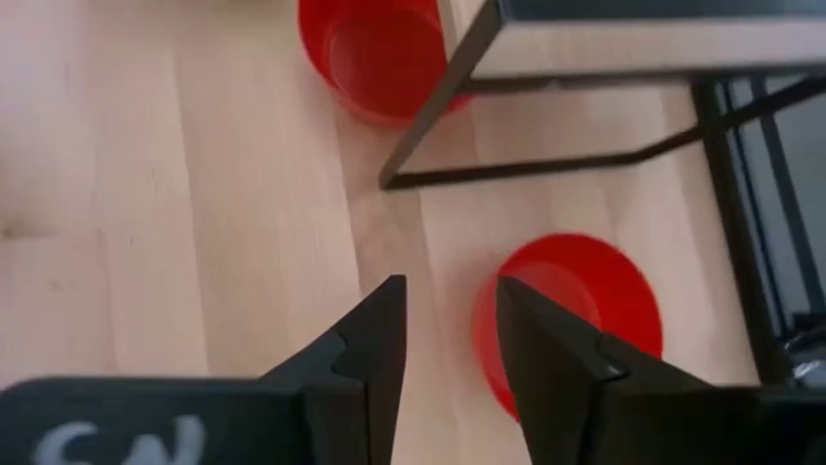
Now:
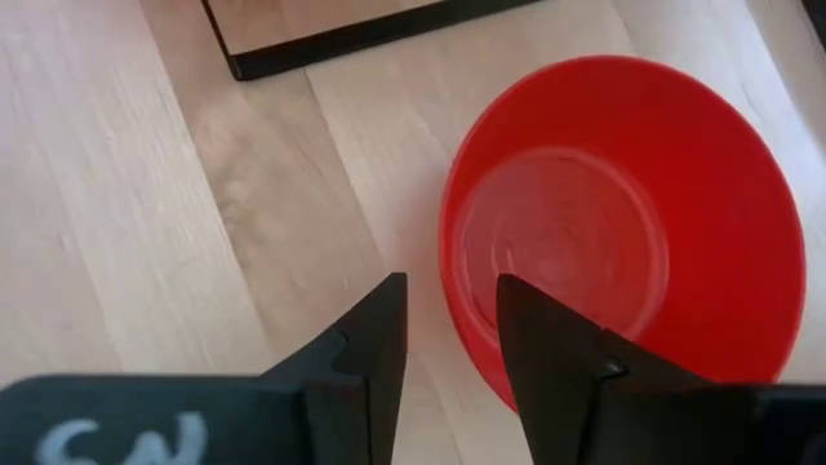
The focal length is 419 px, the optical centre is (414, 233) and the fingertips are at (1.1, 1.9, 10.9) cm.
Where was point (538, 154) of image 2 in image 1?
[542, 264]
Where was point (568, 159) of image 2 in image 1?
[555, 276]
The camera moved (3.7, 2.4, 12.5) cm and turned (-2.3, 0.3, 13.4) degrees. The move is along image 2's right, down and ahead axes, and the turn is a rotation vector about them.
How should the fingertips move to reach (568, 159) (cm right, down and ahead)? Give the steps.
In image 1: (555, 276)
Lens distortion: small
Without the rotation = (555, 276) rotated by (2.3, -0.3, -13.4) degrees = (556, 226)
Parallax in y = 226 - 159 = 67 px
Pixels from centre = 226 - 233 = -7 px
Depth = (focal length * move down - pixels from centre * move ahead) / parallax = (419 * 2.4 - (-7) * 12.5) / 67 = (1005.6 - (-87.5)) / 67 = 1093.1 / 67 = 16.3 cm
Right of the camera = (x - centre x) * depth / focal length = (568 - 414) * 16.3 / 419 = 6.0 cm
Down from the camera = (y - centre y) * depth / focal length = (159 - 233) * 16.3 / 419 = -2.9 cm
From the fingertips = (right, down, depth) - fingertips = (6.0, -2.9, 16.3) - (1.1, 1.9, 10.9) = (4.9, -4.8, 5.4) cm
Between the fingers? no
